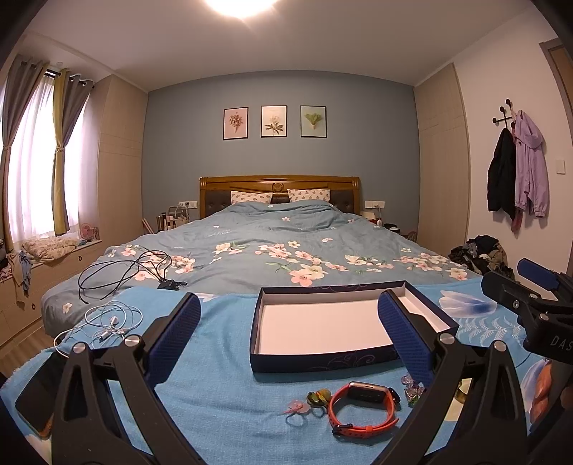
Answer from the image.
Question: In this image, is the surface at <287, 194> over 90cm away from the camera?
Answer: yes

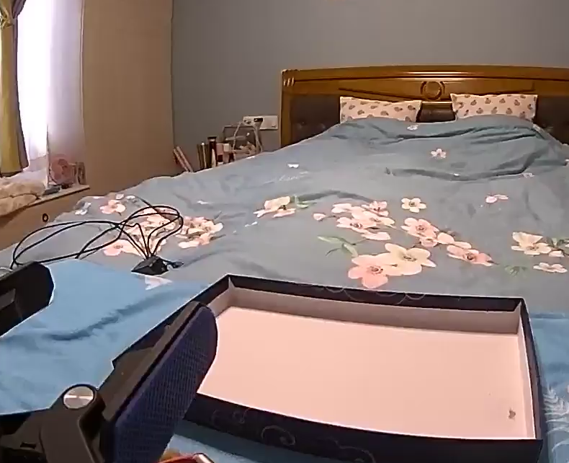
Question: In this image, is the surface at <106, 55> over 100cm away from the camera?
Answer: yes

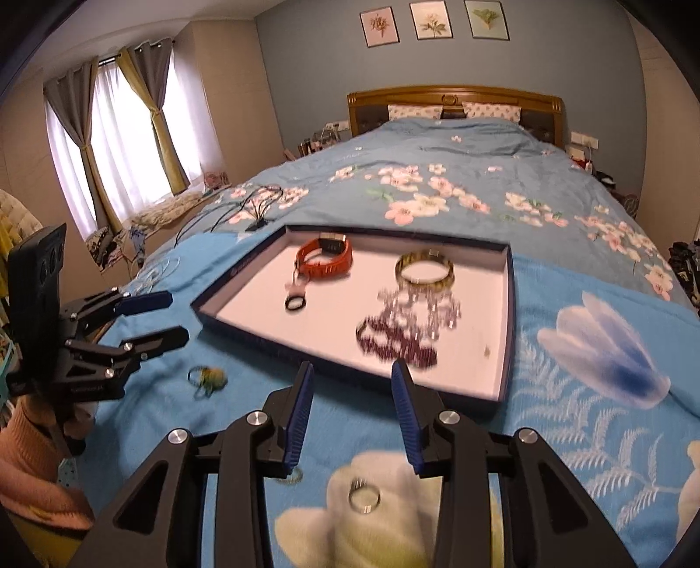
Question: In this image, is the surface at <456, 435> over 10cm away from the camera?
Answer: no

